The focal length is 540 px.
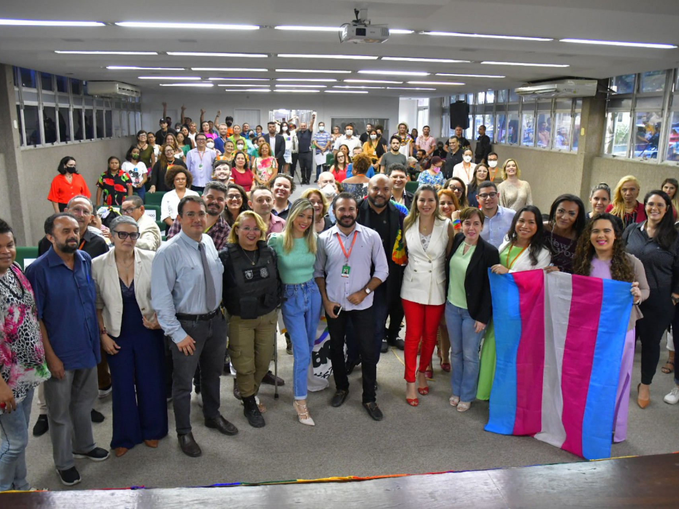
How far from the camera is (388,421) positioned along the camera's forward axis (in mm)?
4175

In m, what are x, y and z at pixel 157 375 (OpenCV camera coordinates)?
(-1.24, 0.82, 3.68)

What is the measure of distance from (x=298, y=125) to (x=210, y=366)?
20.8 metres

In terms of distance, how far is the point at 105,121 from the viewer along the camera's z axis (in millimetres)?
16935

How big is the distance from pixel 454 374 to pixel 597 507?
319cm

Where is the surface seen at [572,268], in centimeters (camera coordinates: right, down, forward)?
(167, 10, 388)

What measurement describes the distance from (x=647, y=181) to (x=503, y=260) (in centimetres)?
765

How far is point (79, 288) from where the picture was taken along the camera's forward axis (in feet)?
10.4

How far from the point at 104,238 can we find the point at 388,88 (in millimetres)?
14399

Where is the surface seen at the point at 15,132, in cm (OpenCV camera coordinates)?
(-583, -219, 977)

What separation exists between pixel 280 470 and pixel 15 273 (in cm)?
198

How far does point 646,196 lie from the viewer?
14.9ft

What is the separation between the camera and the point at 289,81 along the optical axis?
14.7 metres

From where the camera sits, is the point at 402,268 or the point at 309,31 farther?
the point at 309,31

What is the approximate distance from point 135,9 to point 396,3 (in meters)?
2.56

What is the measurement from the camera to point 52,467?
3.50 m

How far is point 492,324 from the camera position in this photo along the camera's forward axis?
4029 mm

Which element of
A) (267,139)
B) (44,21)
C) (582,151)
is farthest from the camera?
(267,139)

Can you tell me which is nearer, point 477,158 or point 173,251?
point 173,251

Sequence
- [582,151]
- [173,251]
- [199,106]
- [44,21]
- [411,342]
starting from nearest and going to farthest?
[173,251]
[411,342]
[44,21]
[582,151]
[199,106]

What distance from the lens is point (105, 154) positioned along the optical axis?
625 inches

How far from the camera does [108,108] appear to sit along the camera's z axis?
1714cm
